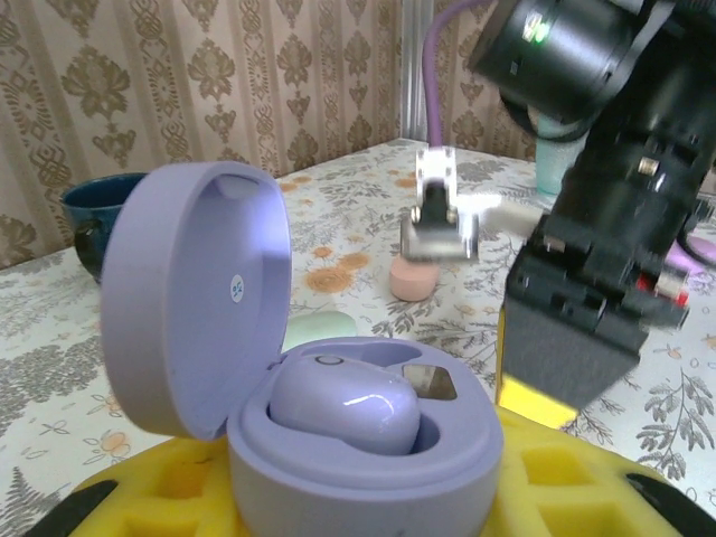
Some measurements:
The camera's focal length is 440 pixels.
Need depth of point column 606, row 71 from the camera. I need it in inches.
7.3 in.
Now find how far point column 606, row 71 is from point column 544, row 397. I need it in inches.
5.7 in.
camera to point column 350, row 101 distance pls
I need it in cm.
76.3 cm.
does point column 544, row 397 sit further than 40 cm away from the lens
No.
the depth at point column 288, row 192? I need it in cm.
61.5 cm.
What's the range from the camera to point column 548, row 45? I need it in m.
0.184 m.
